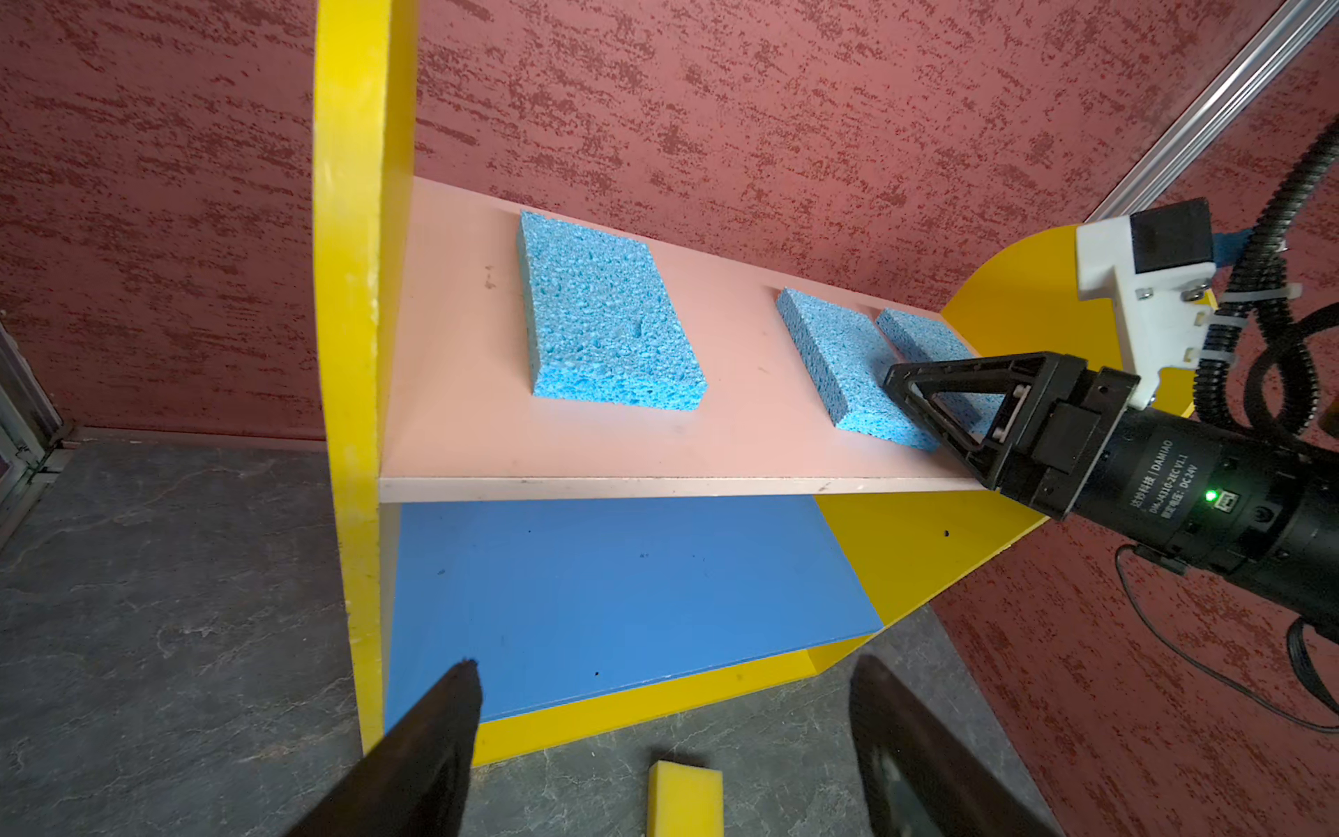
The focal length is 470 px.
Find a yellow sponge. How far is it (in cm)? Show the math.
Location: (685, 806)
Edge pixels: (648, 798), (722, 798)
Apparent size = 722 − 648 = 74 px
Real size ≈ 7.5 cm
Depth = focal length × real size ÷ apparent size = 470 × 7.5 ÷ 74 = 47.6 cm
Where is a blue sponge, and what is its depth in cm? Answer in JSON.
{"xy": [611, 350], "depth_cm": 20.4}
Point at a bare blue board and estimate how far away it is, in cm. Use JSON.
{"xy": [593, 597], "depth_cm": 42.7}
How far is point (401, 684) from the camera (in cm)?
33.2
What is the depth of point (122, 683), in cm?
38.3
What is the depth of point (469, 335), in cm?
20.0
